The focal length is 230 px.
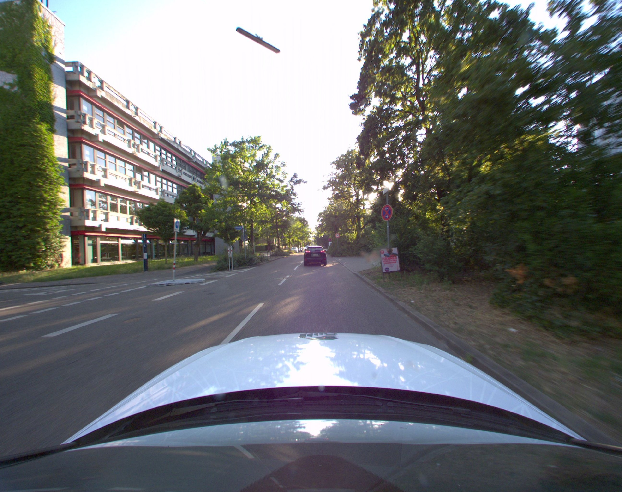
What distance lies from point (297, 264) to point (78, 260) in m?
21.8

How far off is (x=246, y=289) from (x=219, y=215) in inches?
553

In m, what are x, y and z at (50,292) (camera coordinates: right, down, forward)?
(-12.41, 2.23, 10.90)

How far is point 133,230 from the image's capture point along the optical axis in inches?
1017

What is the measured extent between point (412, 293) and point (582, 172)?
12.9 ft

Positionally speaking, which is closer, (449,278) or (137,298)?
(449,278)

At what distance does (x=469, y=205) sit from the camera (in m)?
4.40

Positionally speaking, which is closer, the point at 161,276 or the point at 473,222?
the point at 473,222

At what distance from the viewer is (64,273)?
1727cm

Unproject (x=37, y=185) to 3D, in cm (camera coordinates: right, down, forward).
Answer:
(-2080, -437, 1743)

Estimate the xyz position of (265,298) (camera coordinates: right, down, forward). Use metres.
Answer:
(-1.51, 1.62, 7.05)

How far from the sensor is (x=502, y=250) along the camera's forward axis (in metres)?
4.56

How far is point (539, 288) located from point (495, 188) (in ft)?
5.88

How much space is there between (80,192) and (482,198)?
30785 millimetres

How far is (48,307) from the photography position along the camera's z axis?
293 inches

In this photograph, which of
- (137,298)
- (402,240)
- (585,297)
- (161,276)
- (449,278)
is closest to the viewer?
(585,297)

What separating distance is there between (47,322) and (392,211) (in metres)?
10.8

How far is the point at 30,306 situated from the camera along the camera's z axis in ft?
25.1

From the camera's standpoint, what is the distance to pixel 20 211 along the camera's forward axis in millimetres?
17590

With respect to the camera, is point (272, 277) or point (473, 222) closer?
point (473, 222)

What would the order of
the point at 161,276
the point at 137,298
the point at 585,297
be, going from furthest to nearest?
the point at 161,276 > the point at 137,298 > the point at 585,297

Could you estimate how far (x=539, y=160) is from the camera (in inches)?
150

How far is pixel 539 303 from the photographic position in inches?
148
